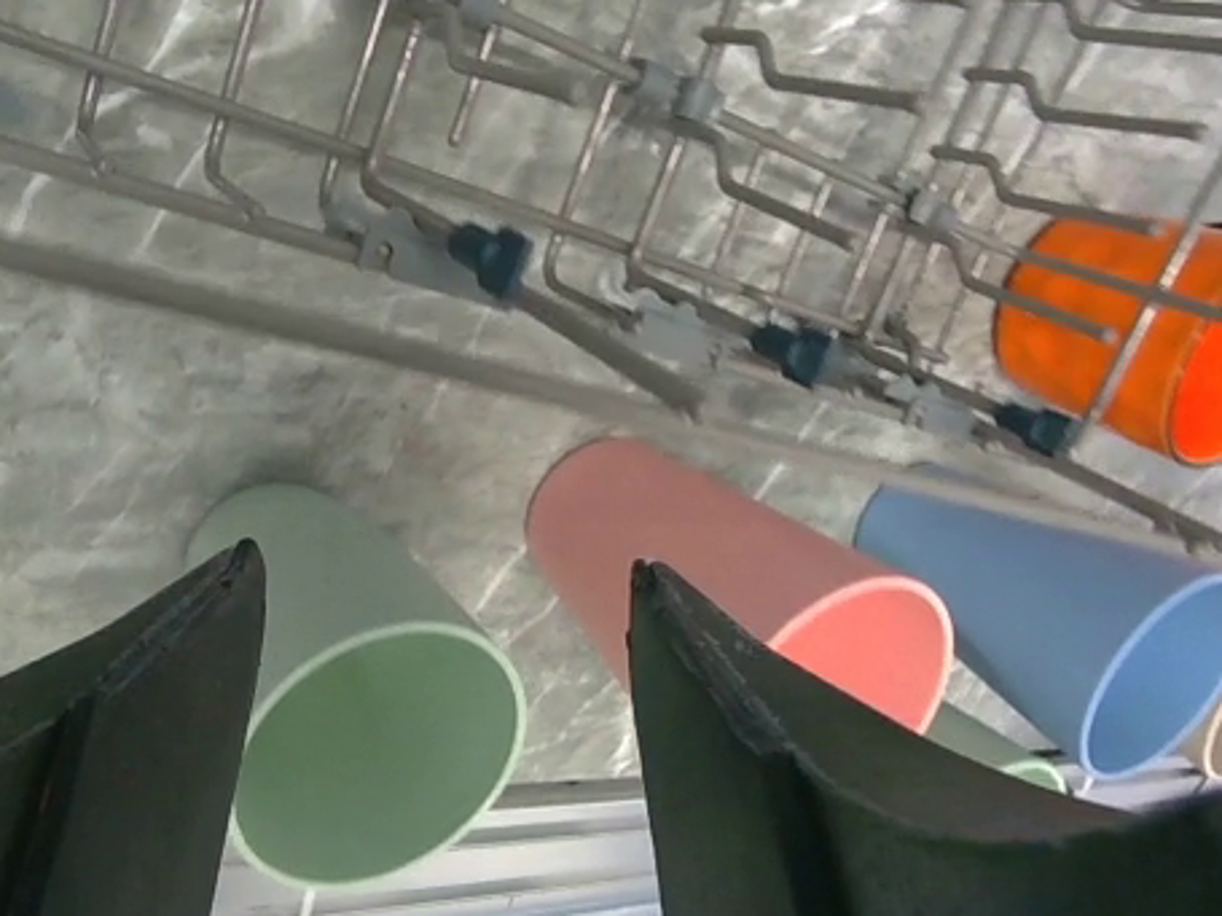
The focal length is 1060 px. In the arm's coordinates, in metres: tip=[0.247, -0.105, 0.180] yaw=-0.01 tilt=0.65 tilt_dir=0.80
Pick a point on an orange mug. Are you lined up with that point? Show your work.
Orange mug: pixel (1164, 398)
Spot straight below the gripper: (176, 282)
Offset right in the picture ≈ 0.332 m
Offset up in the picture ≈ -0.060 m
Picture right, in the arm's axes = (cos(yaw), sin(yaw)) = (cos(-0.01), sin(-0.01)) = (1.000, -0.010)
Picture up, in the arm's axes = (-sin(yaw), cos(yaw)) = (0.010, 1.000)
Move = offset right · picture right + offset up · picture up = 0.332 · (1.000, -0.010) + (-0.060) · (0.010, 1.000) = (0.331, -0.063) m
Goal = tip + move = (0.247, -0.105) + (0.331, -0.063) = (0.578, -0.168) m
Length of the move = √(0.331² + (-0.063)²) = 0.337 m
Lined up (within 0.02 m)? 0.337 ≥ 0.02, so no
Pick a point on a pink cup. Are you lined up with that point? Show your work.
Pink cup: pixel (863, 627)
Spot straight below the gripper: (176, 282)
Offset right in the picture ≈ 0.175 m
Offset up in the picture ≈ -0.103 m
Picture right, in the arm's axes = (cos(yaw), sin(yaw)) = (cos(-0.01), sin(-0.01)) = (1.000, -0.010)
Picture up, in the arm's axes = (-sin(yaw), cos(yaw)) = (0.010, 1.000)
Move = offset right · picture right + offset up · picture up = 0.175 · (1.000, -0.010) + (-0.103) · (0.010, 1.000) = (0.174, -0.105) m
Goal = tip + move = (0.247, -0.105) + (0.174, -0.105) = (0.421, -0.210) m
Length of the move = √(0.174² + (-0.105)²) = 0.203 m
Lined up (within 0.02 m)? 0.203 ≥ 0.02, so no
